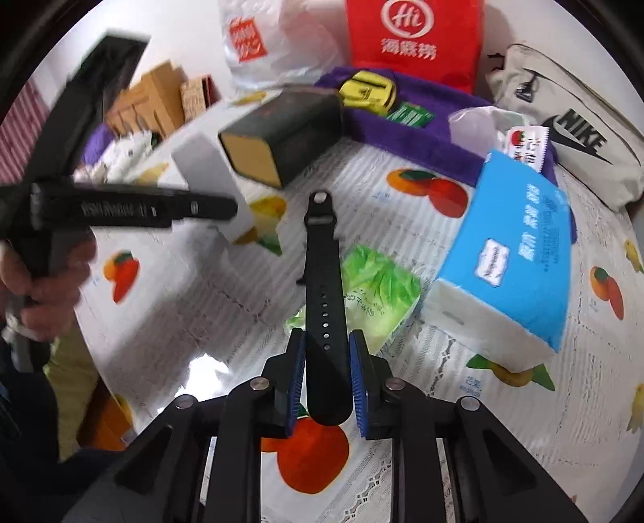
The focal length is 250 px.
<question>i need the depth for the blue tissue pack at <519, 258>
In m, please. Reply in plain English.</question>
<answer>The camera sees the blue tissue pack at <519, 258> at a depth of 0.107 metres.</answer>
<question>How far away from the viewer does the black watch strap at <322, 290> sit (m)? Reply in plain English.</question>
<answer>The camera's distance to the black watch strap at <322, 290> comes out to 0.135 metres.</answer>
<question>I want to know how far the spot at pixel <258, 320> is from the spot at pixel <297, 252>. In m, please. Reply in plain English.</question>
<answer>The distance of the spot at pixel <258, 320> from the spot at pixel <297, 252> is about 0.061 metres.</answer>
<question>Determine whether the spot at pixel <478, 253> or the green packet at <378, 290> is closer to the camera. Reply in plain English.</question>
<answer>Between the spot at pixel <478, 253> and the green packet at <378, 290>, the one closer to the camera is the spot at pixel <478, 253>.</answer>
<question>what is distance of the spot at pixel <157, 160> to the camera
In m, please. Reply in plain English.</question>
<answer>The depth of the spot at pixel <157, 160> is 0.319 metres.</answer>
